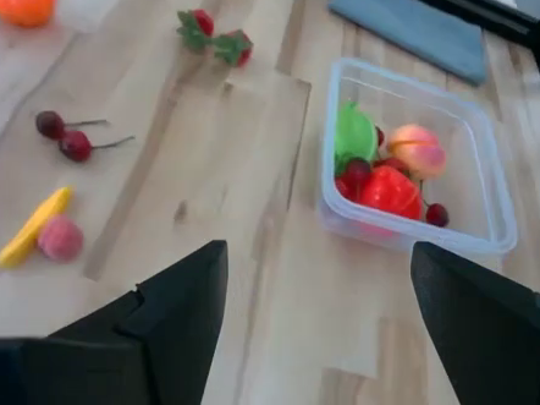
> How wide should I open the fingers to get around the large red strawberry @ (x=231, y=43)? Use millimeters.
39 mm or so.
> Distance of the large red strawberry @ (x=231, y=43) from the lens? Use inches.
Maybe 15.4 in.
